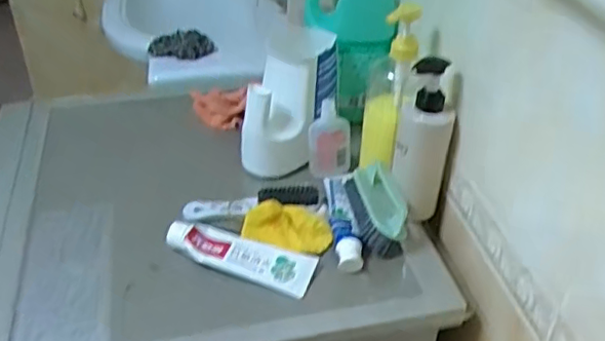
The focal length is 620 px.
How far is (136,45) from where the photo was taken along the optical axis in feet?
4.993

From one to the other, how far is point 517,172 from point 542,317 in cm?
15.0

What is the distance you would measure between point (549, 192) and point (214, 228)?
1.329 feet

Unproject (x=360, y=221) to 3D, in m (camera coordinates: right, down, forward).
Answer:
(0.076, 0.067, 0.809)

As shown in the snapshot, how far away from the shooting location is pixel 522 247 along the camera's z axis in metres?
0.653

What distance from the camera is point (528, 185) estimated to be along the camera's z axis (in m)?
0.626

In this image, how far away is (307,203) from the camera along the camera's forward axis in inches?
32.37

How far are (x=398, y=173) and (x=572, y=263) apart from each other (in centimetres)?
30.0

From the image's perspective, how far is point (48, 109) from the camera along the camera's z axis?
1.018m

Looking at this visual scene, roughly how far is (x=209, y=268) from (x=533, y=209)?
1.263 feet

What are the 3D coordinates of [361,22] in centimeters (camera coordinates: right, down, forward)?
(9.0, -22.5, 93.7)

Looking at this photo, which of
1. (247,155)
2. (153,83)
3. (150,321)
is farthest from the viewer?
(153,83)

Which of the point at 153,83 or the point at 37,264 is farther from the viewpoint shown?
the point at 153,83

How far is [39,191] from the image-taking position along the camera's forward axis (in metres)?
0.889

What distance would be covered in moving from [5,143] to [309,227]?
499 mm

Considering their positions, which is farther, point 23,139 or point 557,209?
point 23,139

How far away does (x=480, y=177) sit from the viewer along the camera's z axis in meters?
0.738

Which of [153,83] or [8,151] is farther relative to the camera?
[153,83]

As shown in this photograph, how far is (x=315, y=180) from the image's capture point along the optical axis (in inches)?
35.15

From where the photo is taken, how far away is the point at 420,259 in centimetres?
79.9

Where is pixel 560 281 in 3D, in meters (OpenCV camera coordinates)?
(0.244, 0.105, 0.582)

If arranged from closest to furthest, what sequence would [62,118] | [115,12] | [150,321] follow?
[150,321], [62,118], [115,12]

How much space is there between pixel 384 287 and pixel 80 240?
0.397 meters
